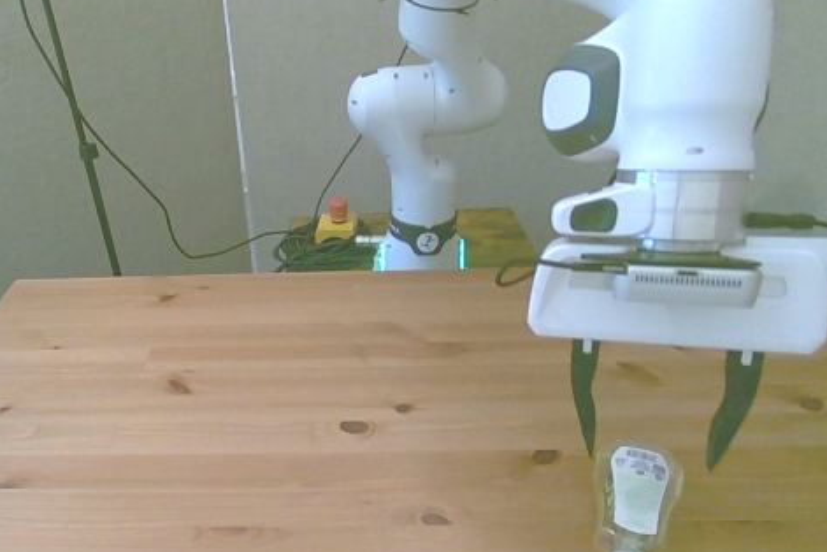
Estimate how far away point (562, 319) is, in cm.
52.3
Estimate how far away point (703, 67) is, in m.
0.434
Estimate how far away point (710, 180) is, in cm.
44.8
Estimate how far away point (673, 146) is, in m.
0.455
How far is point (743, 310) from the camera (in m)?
0.482
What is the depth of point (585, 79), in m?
0.505
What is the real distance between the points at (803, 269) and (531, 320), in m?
0.180
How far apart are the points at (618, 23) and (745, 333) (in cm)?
23.9
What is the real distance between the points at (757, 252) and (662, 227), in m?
0.070
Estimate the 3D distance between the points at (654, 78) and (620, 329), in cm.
17.6
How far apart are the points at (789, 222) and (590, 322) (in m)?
0.144
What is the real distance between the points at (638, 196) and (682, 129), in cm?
4.9
